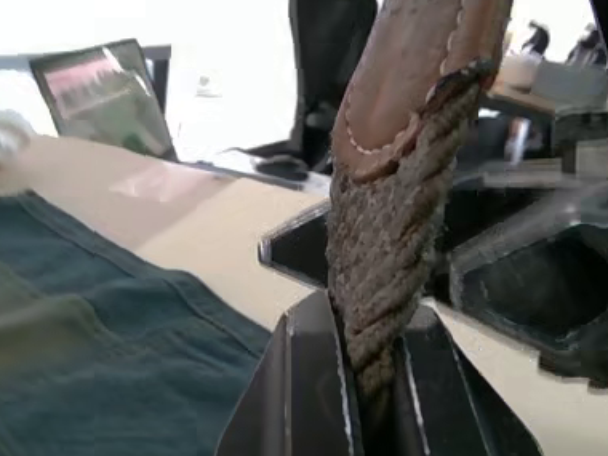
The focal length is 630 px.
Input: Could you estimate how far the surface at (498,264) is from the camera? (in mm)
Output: Around 98 mm.
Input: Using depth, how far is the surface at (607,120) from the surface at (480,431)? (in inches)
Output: Around 4 in.
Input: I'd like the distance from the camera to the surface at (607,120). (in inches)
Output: Around 6 in.
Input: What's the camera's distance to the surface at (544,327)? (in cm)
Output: Around 10 cm.
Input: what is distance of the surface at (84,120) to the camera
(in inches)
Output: Around 37 in.
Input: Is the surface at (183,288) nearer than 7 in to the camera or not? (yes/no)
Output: No.
